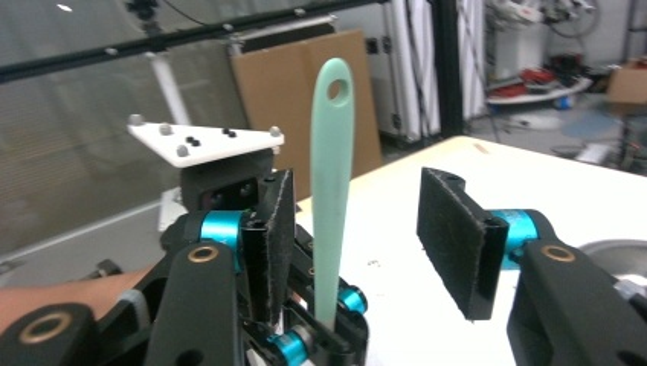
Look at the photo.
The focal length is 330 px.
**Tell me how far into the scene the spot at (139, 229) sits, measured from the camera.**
The depth of the spot at (139, 229) is 2.11 m.

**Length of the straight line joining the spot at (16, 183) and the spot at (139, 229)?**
Going straight from the spot at (16, 183) to the spot at (139, 229) covers 0.75 m.

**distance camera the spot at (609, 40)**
Judging by eye, the spot at (609, 40) is 2.60 m from the camera.

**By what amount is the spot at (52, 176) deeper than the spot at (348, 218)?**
Along the optical axis, the spot at (52, 176) is offset behind the spot at (348, 218) by 1.52 m.

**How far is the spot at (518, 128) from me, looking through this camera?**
In this image, the depth of the spot at (518, 128) is roughly 2.33 m.

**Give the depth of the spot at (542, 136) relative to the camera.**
From the viewpoint of this photo, the spot at (542, 136) is 2.14 m away.

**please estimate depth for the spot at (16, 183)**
From the lens, the spot at (16, 183) is about 1.98 m away.

